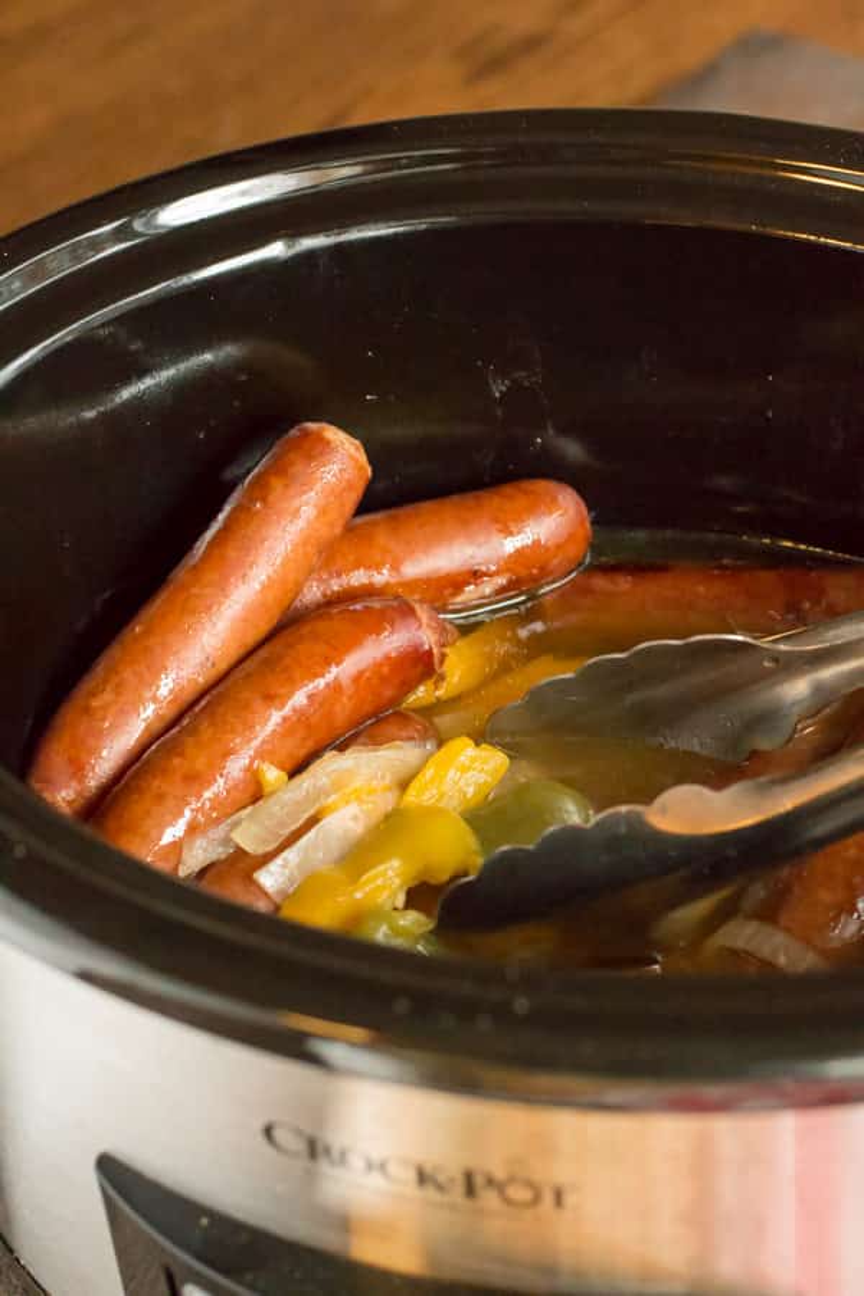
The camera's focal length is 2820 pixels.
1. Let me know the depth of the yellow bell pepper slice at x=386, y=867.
69.6 cm.
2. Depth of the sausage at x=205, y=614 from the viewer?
74.5 cm.
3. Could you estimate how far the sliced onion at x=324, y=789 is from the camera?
72.8 cm.
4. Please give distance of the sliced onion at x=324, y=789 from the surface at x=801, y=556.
18.3 cm.
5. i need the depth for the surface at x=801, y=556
83.1 cm.
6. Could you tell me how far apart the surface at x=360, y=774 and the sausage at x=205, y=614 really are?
6.0 cm.
